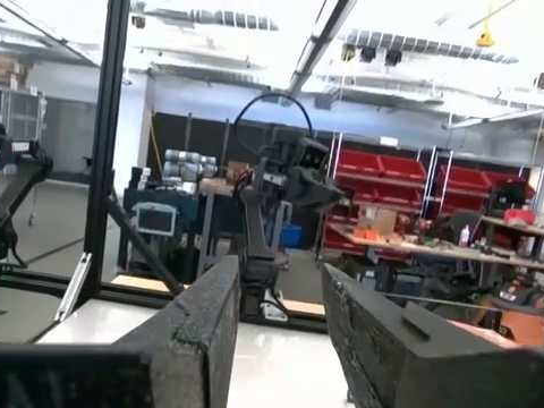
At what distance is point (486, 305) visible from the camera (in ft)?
9.138

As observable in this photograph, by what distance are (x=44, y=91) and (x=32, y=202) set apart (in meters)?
1.318

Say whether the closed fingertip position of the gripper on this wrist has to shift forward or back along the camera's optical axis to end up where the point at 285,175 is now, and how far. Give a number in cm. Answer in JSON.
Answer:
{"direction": "forward", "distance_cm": 49.0}

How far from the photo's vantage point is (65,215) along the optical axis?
3883mm

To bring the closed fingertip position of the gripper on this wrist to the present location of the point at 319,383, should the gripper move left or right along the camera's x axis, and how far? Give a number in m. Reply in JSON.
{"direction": "right", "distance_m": 0.073}

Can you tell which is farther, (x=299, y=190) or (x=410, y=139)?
(x=410, y=139)

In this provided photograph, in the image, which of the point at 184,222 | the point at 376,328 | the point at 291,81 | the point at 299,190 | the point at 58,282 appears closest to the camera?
the point at 376,328

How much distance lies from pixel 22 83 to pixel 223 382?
513.4 centimetres

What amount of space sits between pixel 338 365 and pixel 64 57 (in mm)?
4750

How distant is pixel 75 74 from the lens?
4.126 m

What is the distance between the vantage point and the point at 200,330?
63mm

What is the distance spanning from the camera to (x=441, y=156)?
422.1 centimetres

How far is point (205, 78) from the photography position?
4.463 meters

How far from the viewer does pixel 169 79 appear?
450.8cm

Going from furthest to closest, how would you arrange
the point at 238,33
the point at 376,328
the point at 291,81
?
1. the point at 291,81
2. the point at 238,33
3. the point at 376,328

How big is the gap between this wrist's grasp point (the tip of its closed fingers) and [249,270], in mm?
671

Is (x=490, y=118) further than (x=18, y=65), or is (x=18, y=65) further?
(x=490, y=118)

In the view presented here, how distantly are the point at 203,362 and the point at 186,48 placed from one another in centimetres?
467.5

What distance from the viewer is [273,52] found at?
4172 millimetres

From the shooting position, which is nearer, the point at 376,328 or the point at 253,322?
the point at 376,328

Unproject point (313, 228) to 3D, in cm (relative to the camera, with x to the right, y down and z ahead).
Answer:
(44.7, 27.1, 413.7)

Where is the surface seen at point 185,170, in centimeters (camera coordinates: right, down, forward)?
(-63.9, -24.4, 265.5)

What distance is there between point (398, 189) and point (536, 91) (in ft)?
6.356

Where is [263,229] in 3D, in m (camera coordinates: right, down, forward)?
(-0.020, 0.055, 0.791)

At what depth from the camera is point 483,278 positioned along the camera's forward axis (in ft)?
10.959

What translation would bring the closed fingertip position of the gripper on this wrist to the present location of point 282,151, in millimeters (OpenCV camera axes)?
(17, -113, 553)

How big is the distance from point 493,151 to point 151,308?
5.077 metres
